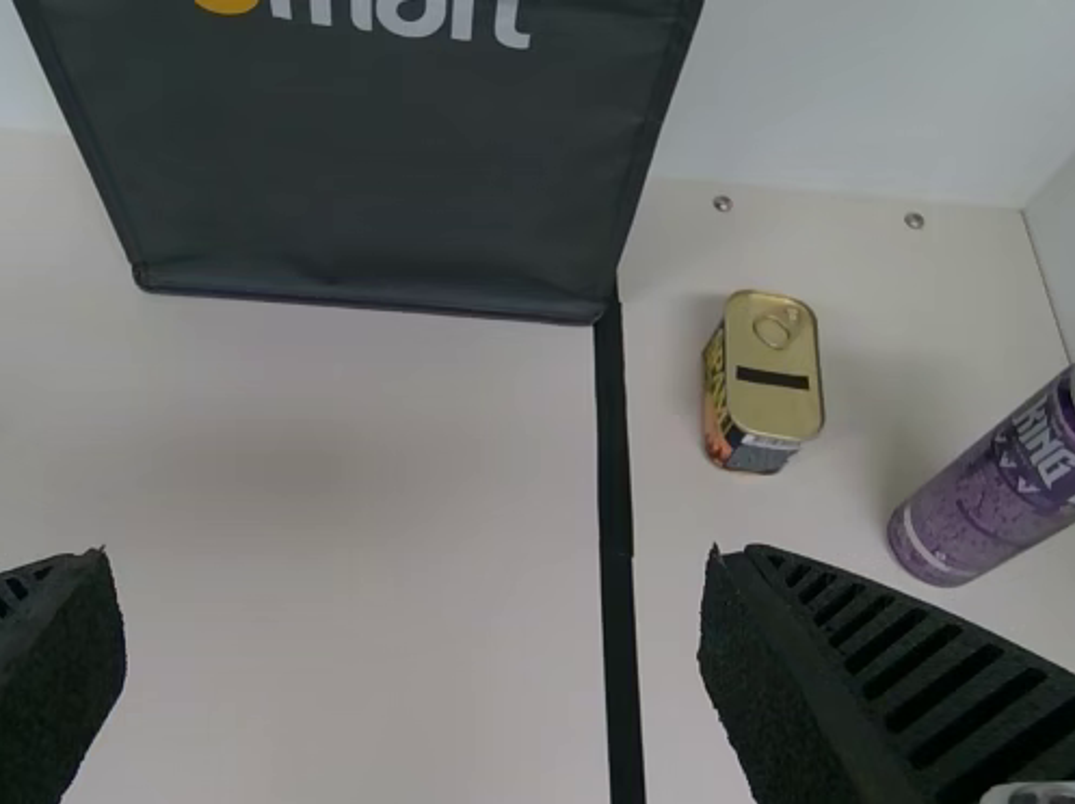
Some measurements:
Question: Tell me the width of the squat meat tin near (764, 390) in the real world.
Answer: The squat meat tin near (764, 390) is approximately 2.5 in in width.

Question: What's the camera depth reading for the black strip near (621, 521)?
Answer: Looking through the camera, the black strip near (621, 521) is about 19.1 in away.

Question: Could you tell me how long the squat meat tin near (764, 390) is in the real world?
Answer: The estimated length of the squat meat tin near (764, 390) is 4.2 in.

Question: Can you tell me which is farther away, the squat meat tin near (764, 390) or the purple can near (1002, 498)?
Answer: Of the squat meat tin near (764, 390) and the purple can near (1002, 498), the more remote from the camera is the squat meat tin.

